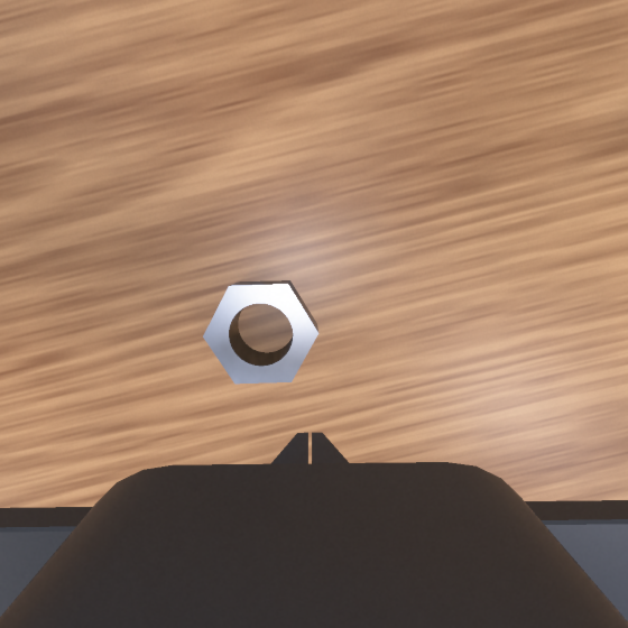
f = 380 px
Measure the straight-line distance from the surface at column 193, row 54 to the nut at column 245, row 356. Use millimeters. Just the number. Answer: 120
What's the z-distance of the surface at column 160, row 435 from the camera, in millimeters? Just the number. Answer: 174
What's the depth to the nut at column 245, row 356, in millimeters? Just the number. Answer: 153
From this vantage point, how far off is the surface at column 331, row 426, in millimeters? Just the number. Answer: 174
How far does the camera sit from the surface at column 454, row 169, in millimeters? Just the number. Answer: 158
Estimate the camera's range to the surface at column 600, row 287. Use millimeters. Just the number. Answer: 167
